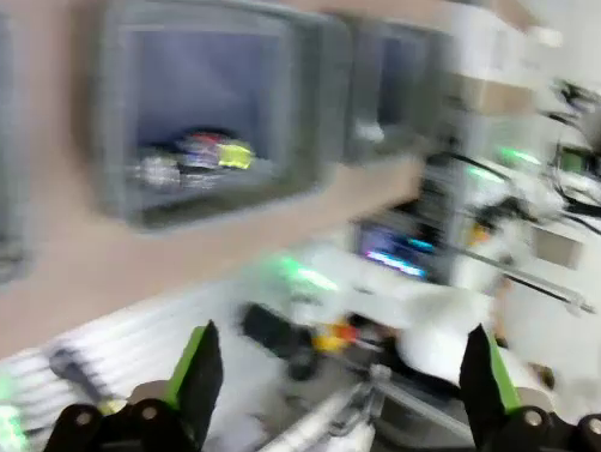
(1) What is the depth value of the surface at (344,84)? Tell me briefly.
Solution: Somewhere near 58.5 cm.
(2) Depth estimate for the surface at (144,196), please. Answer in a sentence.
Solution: It's about 44.3 cm away.
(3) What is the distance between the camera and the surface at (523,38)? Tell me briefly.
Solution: Depth: 188.5 cm.
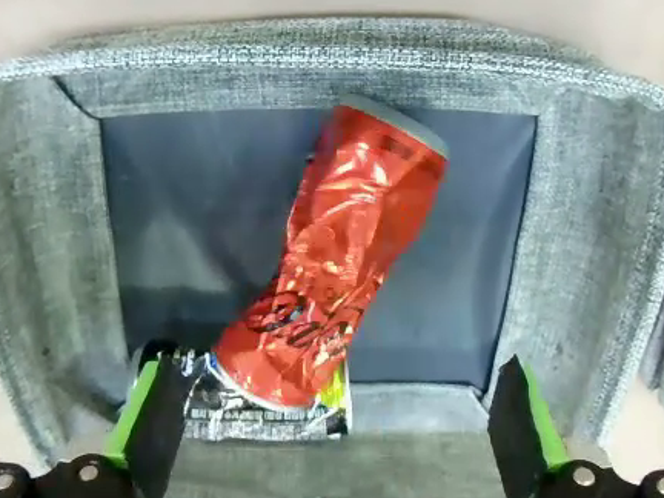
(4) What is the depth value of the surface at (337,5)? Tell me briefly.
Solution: Somewhere near 22.8 cm.
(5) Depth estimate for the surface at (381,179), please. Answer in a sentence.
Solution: It's about 21.1 cm away.
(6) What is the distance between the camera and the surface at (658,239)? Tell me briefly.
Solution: Depth: 19.6 cm.
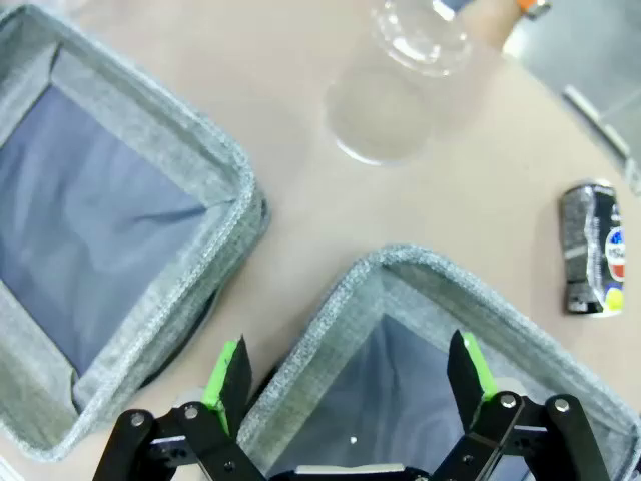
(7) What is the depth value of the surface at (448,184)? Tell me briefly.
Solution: Somewhere near 27.0 cm.
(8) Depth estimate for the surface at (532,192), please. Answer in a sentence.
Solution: It's about 27.8 cm away.
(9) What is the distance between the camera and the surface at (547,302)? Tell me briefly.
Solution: Depth: 26.7 cm.
